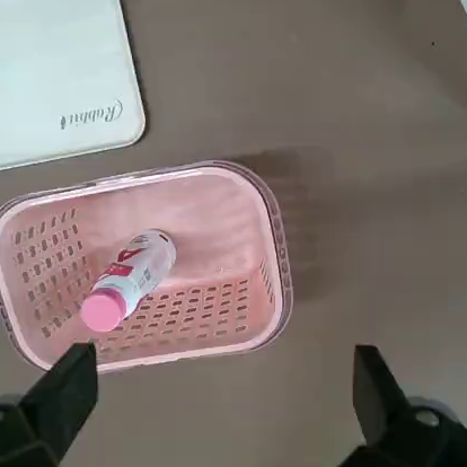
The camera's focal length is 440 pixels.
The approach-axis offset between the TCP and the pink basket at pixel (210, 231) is 17.4 in.
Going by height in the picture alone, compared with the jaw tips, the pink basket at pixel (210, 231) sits higher.
